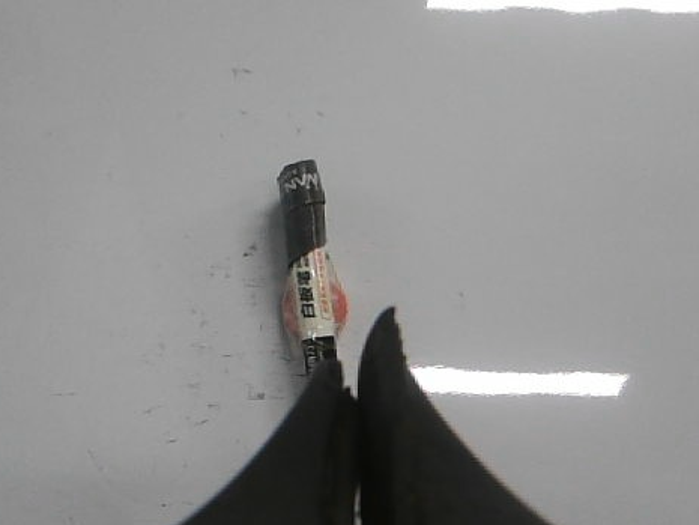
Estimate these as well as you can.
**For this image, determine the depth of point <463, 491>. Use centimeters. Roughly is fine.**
8 cm

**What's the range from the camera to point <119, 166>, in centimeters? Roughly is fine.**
36 cm

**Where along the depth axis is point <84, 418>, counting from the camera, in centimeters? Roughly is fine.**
33 cm

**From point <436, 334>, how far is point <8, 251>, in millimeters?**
202 mm

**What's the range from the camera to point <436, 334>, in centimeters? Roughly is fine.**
34 cm

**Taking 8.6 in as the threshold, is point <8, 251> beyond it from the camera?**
Yes

